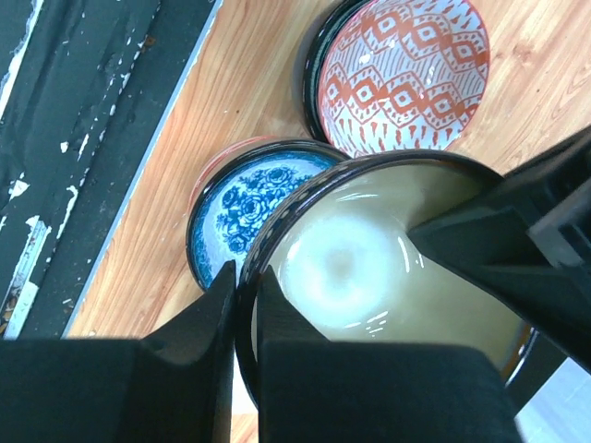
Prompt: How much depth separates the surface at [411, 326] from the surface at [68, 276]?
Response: 0.136 metres more distance.

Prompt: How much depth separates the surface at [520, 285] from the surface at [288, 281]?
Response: 0.028 metres more distance.

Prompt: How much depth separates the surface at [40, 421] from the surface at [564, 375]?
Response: 0.621 metres more distance.

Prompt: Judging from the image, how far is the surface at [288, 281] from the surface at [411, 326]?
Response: About 0.058 metres.

